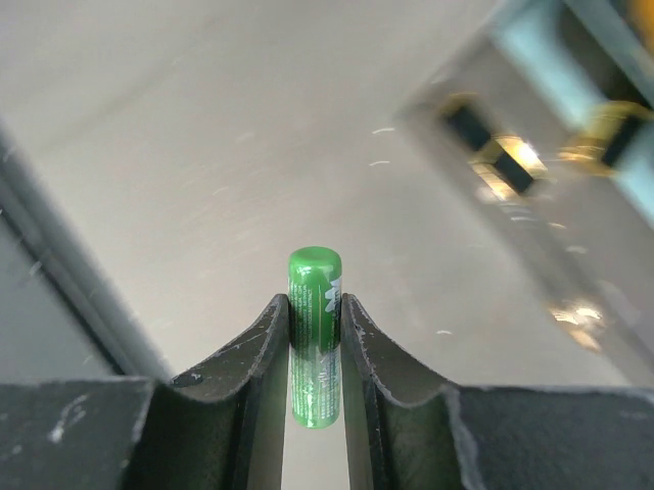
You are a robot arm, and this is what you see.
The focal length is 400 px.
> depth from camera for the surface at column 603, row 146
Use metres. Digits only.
0.241
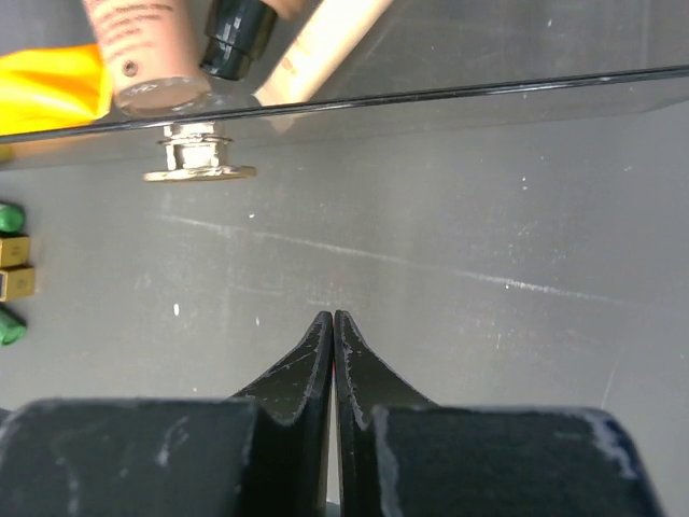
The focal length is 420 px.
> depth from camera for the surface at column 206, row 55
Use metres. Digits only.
0.161
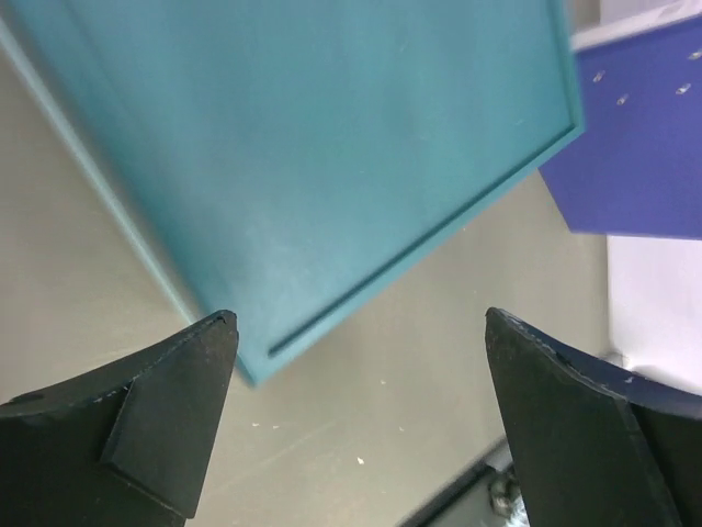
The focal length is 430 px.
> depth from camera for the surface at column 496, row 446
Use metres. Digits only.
0.630
